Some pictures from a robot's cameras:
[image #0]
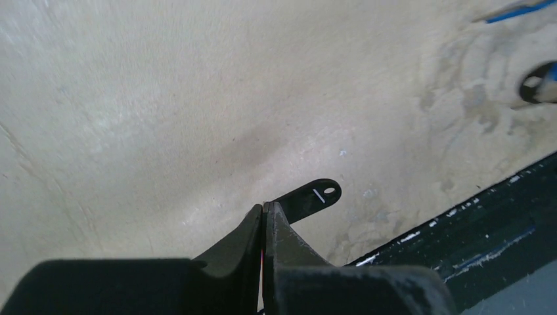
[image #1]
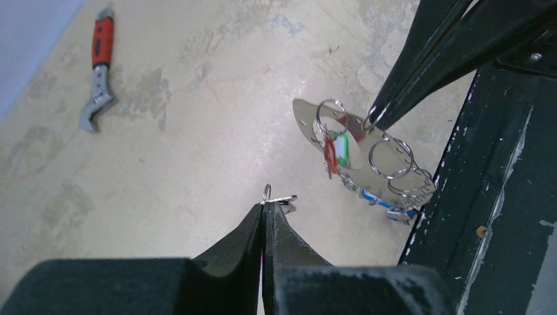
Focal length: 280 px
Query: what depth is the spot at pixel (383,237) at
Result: 12.3 in.
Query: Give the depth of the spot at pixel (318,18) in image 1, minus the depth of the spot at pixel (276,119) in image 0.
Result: 8.4 in.
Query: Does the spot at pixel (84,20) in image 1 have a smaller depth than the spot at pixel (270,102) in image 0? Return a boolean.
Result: False
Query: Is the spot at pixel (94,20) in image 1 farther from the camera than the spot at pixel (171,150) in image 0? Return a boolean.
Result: True
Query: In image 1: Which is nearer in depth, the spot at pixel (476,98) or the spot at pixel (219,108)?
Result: The spot at pixel (476,98).
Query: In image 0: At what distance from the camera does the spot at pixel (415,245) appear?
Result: 10.0 in.
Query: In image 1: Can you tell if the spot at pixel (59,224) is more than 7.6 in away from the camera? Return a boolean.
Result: True
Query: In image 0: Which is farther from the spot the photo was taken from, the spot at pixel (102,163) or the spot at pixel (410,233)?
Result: The spot at pixel (410,233).
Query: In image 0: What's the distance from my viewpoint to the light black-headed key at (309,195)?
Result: 8.7 in.
